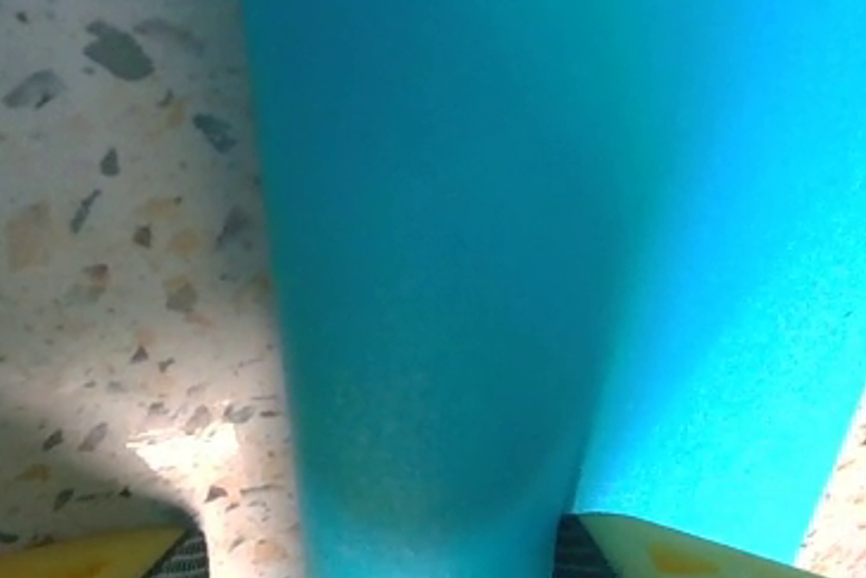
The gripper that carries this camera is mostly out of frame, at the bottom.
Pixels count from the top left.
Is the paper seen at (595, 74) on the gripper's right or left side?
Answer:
right
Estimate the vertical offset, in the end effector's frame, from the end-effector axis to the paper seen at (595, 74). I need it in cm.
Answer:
up 4.8
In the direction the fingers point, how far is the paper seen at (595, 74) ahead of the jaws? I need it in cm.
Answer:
0.8
